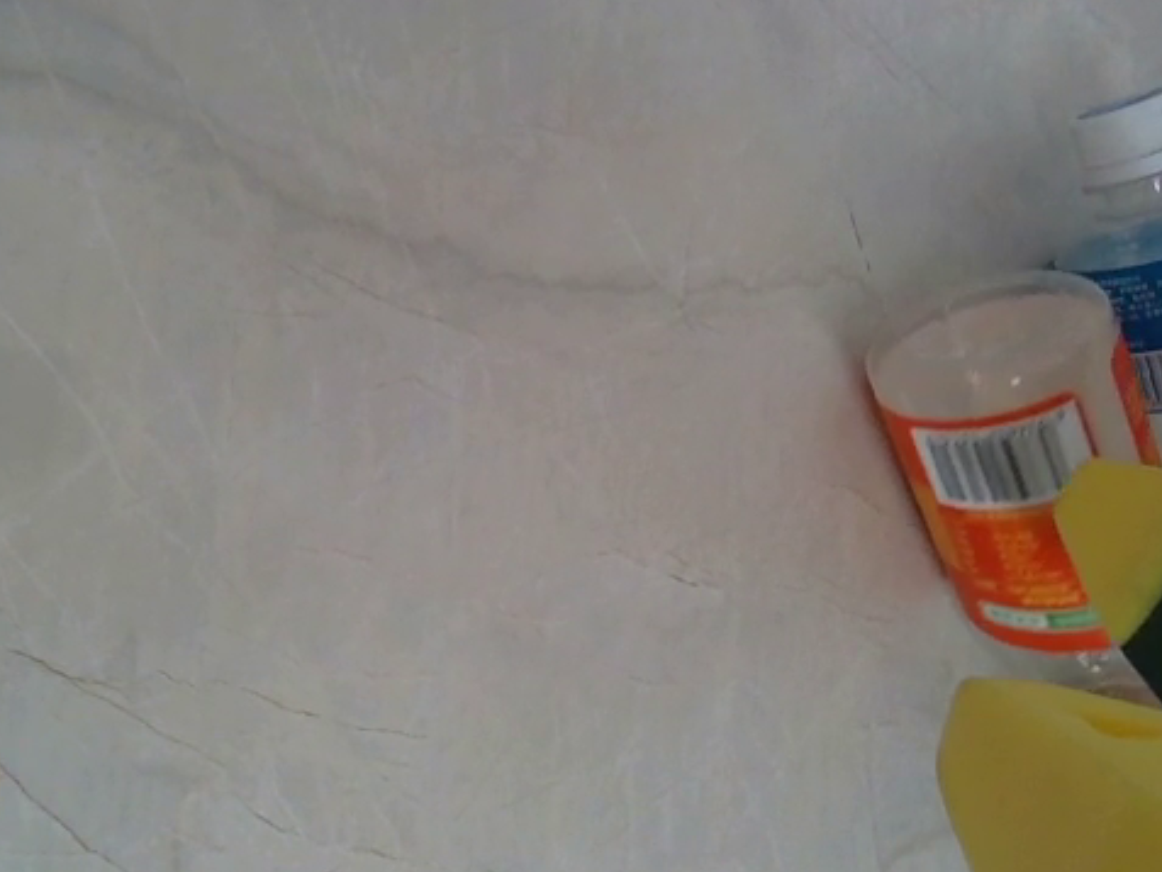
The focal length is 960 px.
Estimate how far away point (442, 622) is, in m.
0.217
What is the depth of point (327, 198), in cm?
20.9
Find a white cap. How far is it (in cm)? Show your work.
Position in the image: (1136, 137)
Edges: (1126, 101), (1149, 175)
Size in pixels = sqrt((1149 - 1126)^2 + (175 - 101)^2) = 77 px
Actual size ≈ 2.3 cm
Depth = focal length * actual size / size in pixels = 960 * 2.3 / 77 = 28.7 cm
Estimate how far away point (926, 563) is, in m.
0.285
